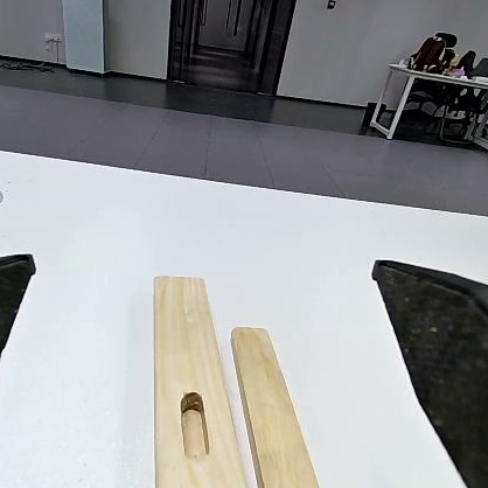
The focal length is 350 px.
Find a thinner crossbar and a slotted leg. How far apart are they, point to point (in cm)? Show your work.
Thinner crossbar: pixel (273, 406), depth ≈ 17.9 cm
Slotted leg: pixel (190, 383), depth ≈ 17.4 cm
Gap across the image ≈ 4.4 cm
Depth gap = 17.9 − 17.4 = 0.5 cm
Distance = √(gap across the image² + depth gap²) = √(4.4² + 0.5²) = 4.4 cm
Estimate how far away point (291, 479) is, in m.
0.150
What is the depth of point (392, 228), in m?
0.417
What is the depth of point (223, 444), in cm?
15.1
